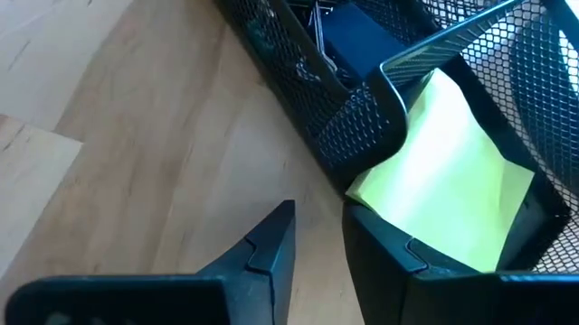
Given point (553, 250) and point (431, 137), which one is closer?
point (431, 137)

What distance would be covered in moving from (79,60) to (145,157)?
0.044m

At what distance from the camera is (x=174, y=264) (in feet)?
0.318

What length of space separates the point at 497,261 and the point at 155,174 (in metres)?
0.145

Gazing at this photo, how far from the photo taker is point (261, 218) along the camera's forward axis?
11.0 cm

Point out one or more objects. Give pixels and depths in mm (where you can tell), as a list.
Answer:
- black mesh organizer (362, 117)
- table (136, 135): 105 mm

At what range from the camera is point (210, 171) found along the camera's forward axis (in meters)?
0.109

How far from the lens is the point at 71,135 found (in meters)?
0.098

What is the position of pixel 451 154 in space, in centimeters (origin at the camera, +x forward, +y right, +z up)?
(12.7, 6.8, 0.3)

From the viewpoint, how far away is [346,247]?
99mm

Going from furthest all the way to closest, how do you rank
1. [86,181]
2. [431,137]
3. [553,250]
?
[553,250], [431,137], [86,181]

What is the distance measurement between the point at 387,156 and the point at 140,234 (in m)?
0.085

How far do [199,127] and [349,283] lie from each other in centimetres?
8.4

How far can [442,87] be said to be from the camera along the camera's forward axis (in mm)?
133

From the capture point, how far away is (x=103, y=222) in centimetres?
9.4

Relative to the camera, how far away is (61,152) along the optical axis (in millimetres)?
96

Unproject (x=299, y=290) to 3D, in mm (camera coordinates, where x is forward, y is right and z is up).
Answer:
(107, 2, -47)

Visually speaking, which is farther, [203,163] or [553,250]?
[553,250]
